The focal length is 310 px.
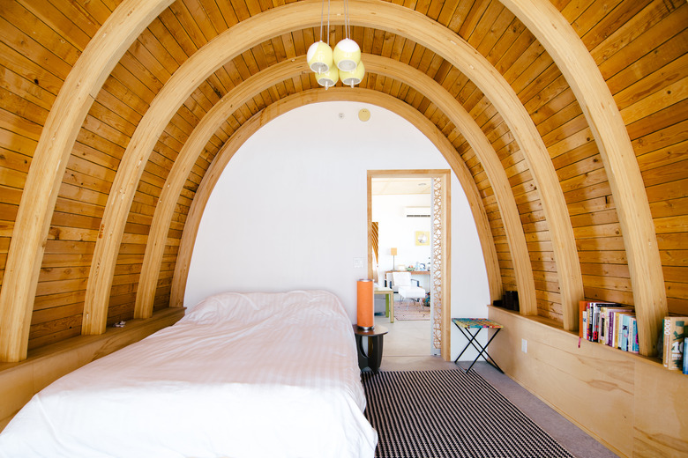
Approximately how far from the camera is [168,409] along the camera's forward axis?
163 cm

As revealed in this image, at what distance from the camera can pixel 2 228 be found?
184 centimetres

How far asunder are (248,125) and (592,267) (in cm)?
378

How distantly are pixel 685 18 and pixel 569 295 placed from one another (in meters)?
1.89

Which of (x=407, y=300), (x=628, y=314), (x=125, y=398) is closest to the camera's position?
(x=125, y=398)

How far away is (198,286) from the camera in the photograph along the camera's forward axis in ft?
12.5

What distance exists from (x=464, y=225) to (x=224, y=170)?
3037 millimetres

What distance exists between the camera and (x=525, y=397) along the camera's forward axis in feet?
9.48

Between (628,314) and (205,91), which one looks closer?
(628,314)

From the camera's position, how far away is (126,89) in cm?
226

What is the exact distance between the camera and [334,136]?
3.91m

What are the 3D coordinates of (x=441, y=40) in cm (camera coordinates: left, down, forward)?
(-76, -147, 242)

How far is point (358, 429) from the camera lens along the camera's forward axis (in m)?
1.66

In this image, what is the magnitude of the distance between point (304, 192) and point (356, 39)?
1.74m

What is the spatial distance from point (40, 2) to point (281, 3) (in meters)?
1.44

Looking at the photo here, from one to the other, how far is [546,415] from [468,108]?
287 centimetres

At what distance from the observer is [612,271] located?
7.67 feet

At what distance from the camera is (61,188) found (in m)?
2.14

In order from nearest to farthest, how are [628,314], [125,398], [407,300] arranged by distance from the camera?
1. [125,398]
2. [628,314]
3. [407,300]

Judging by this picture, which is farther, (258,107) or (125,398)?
(258,107)

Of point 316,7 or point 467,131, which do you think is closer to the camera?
point 316,7

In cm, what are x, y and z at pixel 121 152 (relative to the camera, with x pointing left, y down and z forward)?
(175, -60, 245)

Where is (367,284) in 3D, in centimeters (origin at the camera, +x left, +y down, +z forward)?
(-26, 62, 351)
